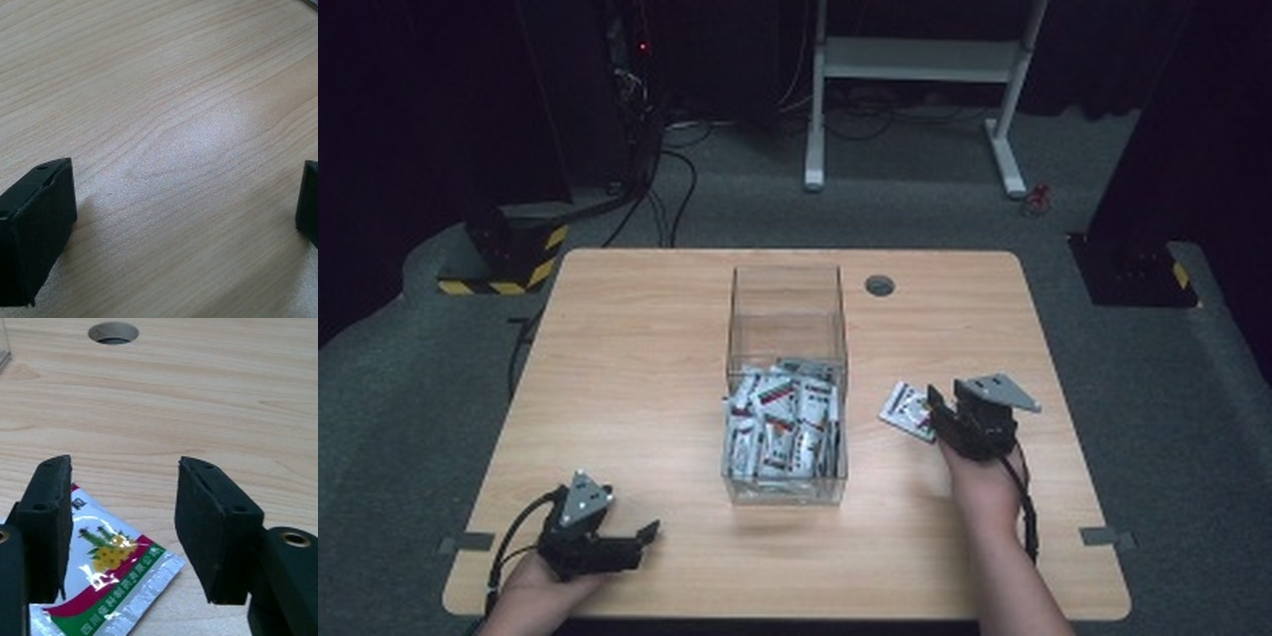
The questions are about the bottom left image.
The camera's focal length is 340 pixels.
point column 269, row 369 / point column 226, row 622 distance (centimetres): 22.0
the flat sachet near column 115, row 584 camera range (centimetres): 14.8
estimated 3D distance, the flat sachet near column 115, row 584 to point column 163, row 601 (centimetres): 2.3
